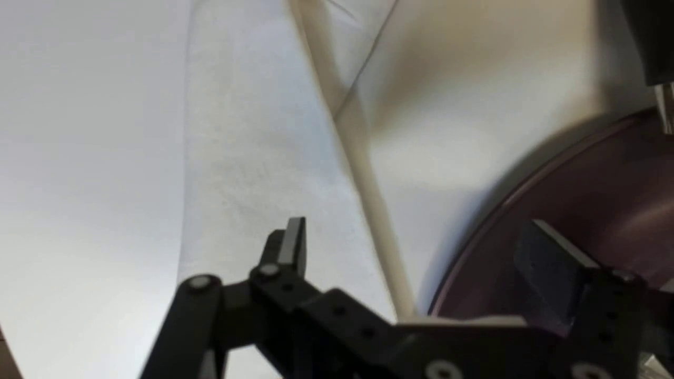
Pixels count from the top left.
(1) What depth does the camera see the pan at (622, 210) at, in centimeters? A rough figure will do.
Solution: 19 centimeters
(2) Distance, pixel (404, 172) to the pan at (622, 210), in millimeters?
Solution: 109 millimeters
